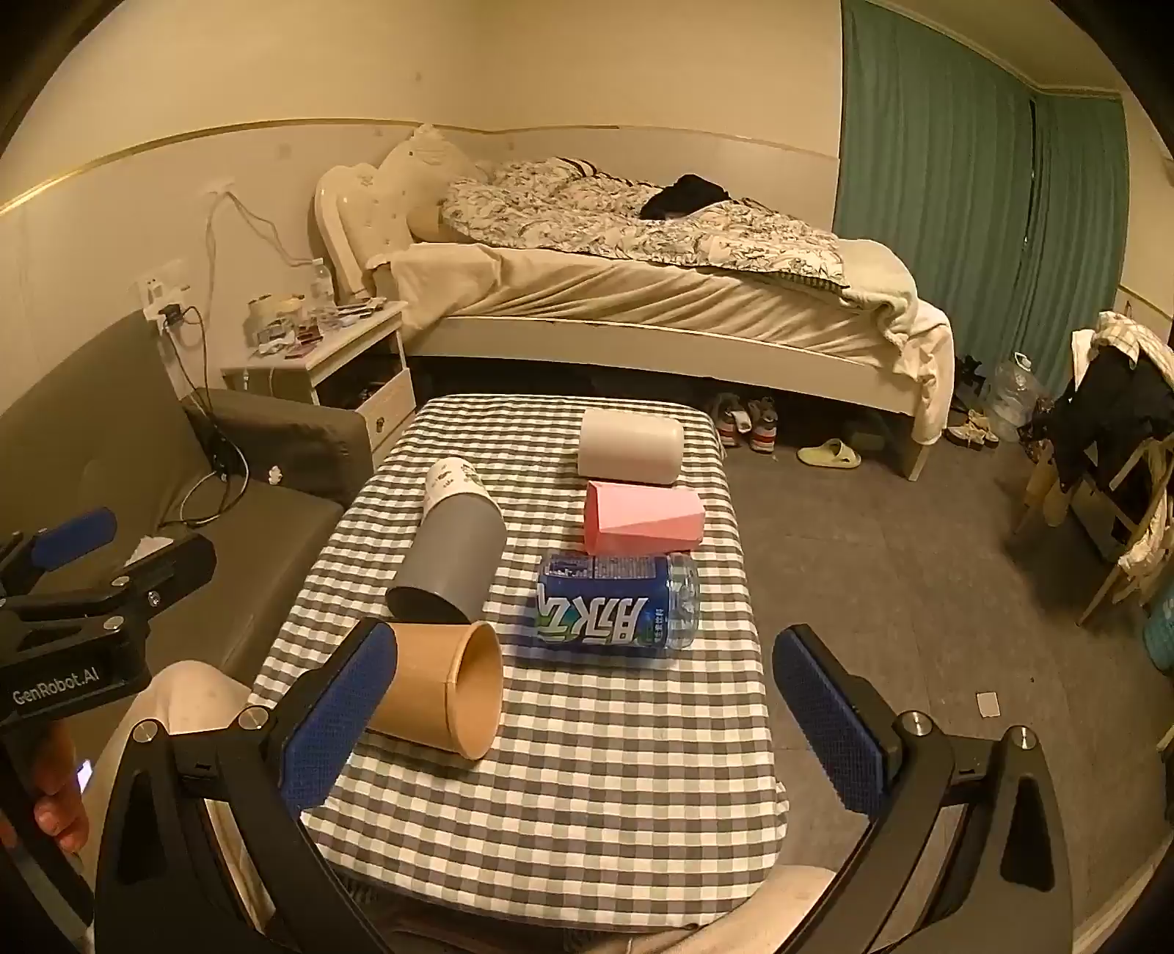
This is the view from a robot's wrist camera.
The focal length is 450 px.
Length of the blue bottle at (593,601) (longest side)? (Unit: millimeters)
Probably 107 mm.
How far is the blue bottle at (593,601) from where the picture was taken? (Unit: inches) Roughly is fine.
Its depth is about 11 in.
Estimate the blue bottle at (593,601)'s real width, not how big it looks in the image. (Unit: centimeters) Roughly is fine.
6 cm
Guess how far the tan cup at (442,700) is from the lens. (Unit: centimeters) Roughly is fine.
About 21 cm from the camera.
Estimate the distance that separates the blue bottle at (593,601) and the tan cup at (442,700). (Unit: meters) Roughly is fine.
They're about 0.12 m apart.
